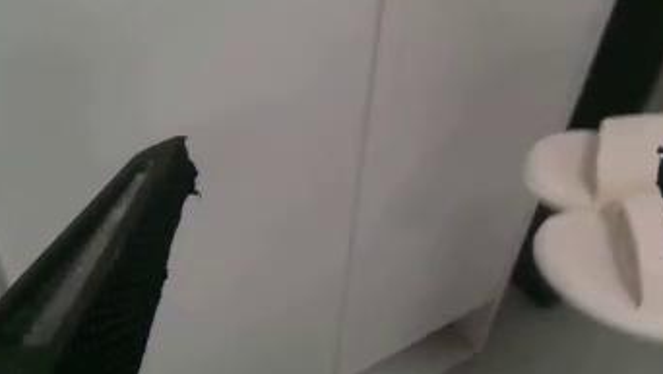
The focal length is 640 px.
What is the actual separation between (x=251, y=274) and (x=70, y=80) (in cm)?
18.8

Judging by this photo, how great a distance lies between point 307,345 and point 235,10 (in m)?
0.312

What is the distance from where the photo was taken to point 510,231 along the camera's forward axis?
0.622 m

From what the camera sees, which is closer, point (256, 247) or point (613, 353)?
point (256, 247)

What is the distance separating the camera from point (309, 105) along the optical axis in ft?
1.158

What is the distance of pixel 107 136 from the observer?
28.8cm

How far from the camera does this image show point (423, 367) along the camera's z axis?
0.822 meters

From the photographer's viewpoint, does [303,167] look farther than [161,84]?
Yes

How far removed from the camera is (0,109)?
0.252 meters

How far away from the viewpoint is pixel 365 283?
1.678ft

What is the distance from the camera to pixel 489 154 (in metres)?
0.501

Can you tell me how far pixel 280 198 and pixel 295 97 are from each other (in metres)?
0.070

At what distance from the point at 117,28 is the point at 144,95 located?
3.6 cm

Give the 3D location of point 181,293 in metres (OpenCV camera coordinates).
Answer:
(-0.090, 0.063, 0.383)

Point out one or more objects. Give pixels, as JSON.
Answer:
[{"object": "white slippers", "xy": [634, 214]}]

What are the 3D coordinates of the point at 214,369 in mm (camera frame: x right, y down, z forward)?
(-83, 129, 454)

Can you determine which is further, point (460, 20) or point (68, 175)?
point (460, 20)

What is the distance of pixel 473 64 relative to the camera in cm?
42.1
